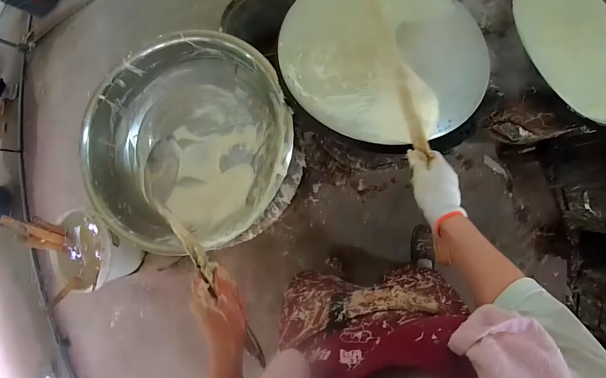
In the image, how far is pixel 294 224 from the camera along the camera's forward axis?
1.36m

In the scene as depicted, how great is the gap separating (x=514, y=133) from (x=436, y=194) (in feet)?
2.18

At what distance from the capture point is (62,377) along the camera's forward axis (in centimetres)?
150.8

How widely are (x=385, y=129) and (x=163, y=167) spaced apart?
0.36 m

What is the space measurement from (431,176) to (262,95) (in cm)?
51.6

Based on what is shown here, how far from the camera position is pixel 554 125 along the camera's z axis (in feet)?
2.39

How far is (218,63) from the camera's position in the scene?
2.760ft

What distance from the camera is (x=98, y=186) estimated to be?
730mm

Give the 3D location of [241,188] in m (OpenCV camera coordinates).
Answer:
(-0.153, -0.003, 0.866)

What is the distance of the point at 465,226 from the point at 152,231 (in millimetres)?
666

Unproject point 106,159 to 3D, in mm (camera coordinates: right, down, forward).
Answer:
(-502, -102, 792)

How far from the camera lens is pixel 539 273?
1.26 m

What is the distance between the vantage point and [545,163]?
1046 mm

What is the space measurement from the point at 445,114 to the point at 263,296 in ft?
3.50

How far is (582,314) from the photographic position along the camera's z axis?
35.07 inches

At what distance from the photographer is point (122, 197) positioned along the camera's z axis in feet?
2.59

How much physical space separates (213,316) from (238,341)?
0.05 meters

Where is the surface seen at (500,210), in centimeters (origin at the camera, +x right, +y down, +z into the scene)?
(83.4, 5.8, 130.5)
